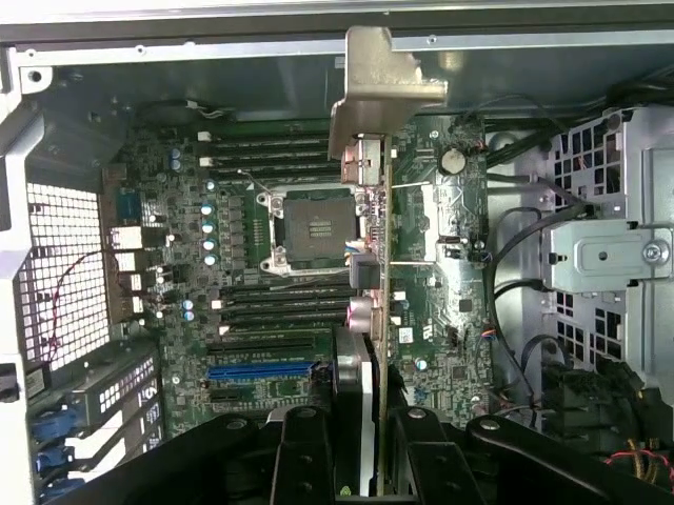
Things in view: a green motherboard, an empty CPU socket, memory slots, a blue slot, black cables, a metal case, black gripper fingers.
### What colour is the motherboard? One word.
Green

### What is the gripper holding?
A circuit card with a metal bracket

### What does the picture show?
A black gripper holds a circuit card edge-on above a green motherboard inside an open computer case.

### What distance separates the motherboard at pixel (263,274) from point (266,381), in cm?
They're about 9.2 centimetres apart.

